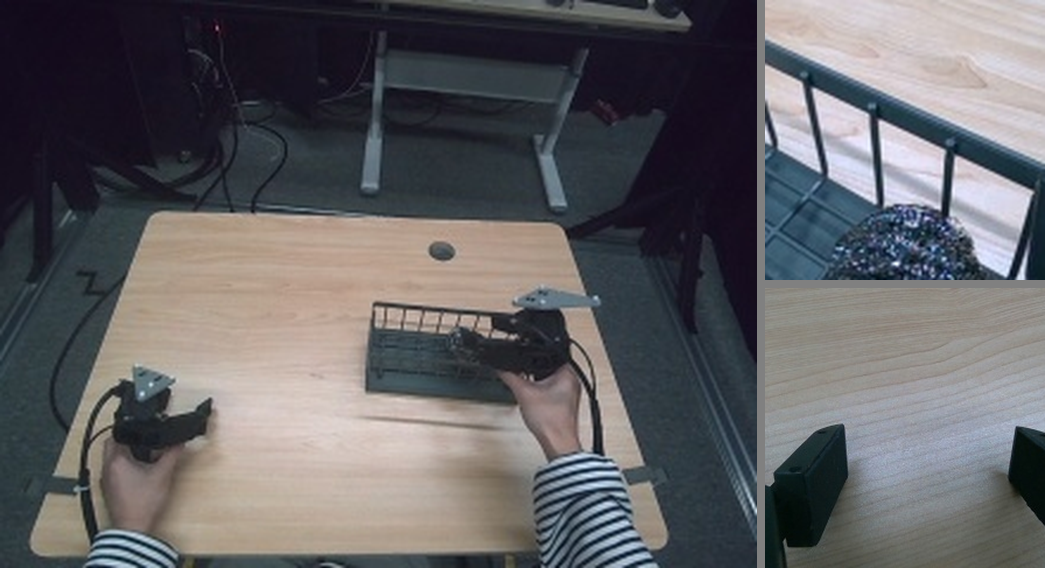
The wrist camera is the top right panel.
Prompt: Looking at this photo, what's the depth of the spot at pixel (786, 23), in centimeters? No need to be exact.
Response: I'd say 36 cm.

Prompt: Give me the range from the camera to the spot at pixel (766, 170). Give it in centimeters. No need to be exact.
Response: 22 cm from the camera.

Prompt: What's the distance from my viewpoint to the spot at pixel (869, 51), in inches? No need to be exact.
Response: Approximately 13 in.

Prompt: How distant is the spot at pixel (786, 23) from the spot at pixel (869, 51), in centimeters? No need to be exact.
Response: ~6 cm

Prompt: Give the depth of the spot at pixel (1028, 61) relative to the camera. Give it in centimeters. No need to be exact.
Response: Approximately 33 cm.

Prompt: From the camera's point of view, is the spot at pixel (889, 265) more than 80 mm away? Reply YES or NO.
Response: YES.

